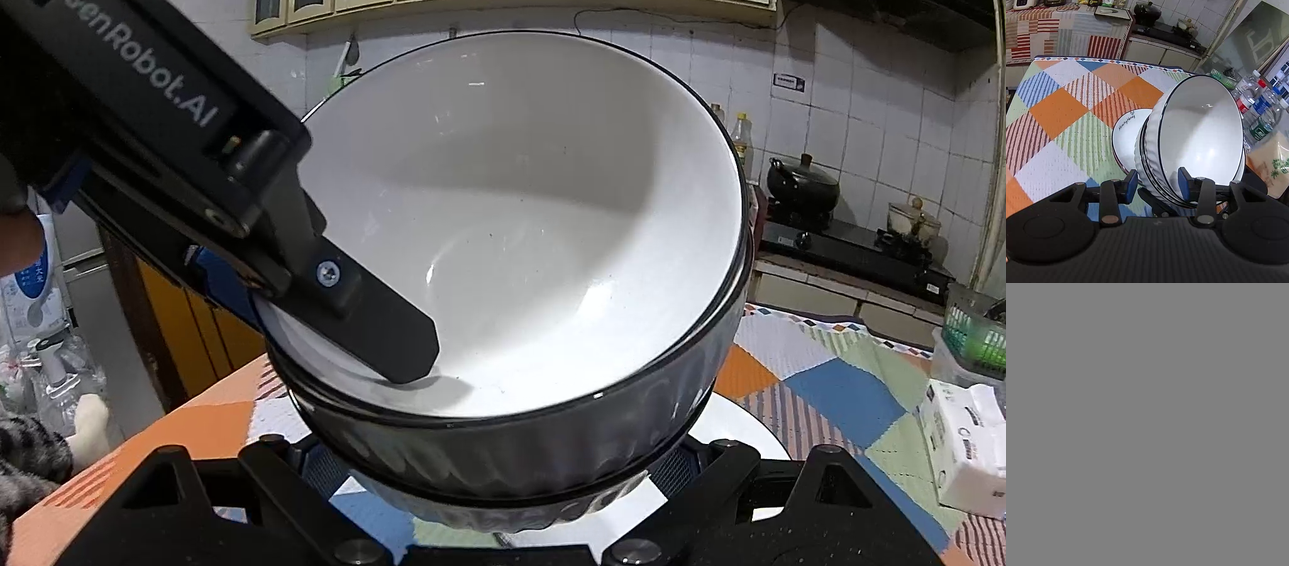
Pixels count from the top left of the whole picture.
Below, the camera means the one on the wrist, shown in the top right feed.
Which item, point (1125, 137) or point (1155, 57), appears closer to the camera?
point (1125, 137)

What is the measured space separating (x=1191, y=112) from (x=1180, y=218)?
0.151m

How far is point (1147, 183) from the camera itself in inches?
5.89

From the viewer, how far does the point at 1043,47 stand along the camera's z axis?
0.927 meters

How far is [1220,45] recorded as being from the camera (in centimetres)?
102.0

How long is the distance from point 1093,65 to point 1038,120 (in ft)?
0.954

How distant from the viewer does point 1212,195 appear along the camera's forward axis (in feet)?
0.259

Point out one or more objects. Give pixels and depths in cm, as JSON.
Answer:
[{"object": "rice bag", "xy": [1285, 157], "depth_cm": 34.3}, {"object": "nested bowls", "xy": [1198, 139], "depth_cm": 19.7}, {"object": "plates", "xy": [1126, 135], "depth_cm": 35.0}, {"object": "checked tablecloth", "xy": [1057, 109], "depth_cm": 36.0}]

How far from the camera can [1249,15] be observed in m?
0.737

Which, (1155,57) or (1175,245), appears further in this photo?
(1155,57)

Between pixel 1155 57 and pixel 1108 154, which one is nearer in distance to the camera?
pixel 1108 154

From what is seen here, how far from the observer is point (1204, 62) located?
3.932ft

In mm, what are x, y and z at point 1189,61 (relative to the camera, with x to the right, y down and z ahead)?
(397, -776, 1398)

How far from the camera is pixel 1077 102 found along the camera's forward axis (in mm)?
395

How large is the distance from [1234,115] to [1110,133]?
27.8 cm

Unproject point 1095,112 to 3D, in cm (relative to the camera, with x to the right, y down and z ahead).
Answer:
(-13.3, -7.3, 39.6)

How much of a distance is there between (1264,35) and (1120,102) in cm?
103.6

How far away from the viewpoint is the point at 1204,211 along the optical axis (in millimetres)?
66
